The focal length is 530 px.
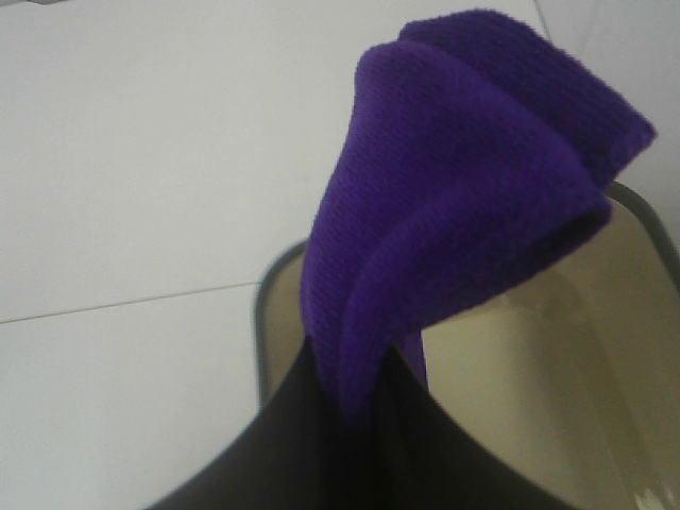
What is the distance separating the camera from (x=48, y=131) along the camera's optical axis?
1.949ft

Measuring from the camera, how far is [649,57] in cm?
45.5

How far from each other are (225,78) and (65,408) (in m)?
0.361

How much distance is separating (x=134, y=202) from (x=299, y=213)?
174 mm

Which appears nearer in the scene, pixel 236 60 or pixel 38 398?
pixel 38 398

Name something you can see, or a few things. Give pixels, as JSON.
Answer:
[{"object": "purple towel", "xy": [457, 203]}, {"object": "beige basket", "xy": [531, 394]}]

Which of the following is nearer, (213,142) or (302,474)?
(302,474)

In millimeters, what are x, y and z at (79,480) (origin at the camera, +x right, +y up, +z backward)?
(-227, -212, -467)

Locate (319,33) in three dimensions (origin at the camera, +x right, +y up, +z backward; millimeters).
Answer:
(-22, 216, -566)

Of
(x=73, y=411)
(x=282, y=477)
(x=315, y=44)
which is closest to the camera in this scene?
(x=282, y=477)

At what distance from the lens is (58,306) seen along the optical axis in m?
0.513

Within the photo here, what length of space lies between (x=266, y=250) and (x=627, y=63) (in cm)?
35.3

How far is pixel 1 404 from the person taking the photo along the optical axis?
1.670 ft

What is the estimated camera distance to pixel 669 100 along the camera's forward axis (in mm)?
437

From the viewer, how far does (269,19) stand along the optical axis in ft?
1.933

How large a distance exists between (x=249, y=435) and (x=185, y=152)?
50.2cm

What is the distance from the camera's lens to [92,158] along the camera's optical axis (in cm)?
56.7

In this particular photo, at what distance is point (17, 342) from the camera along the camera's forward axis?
0.531m
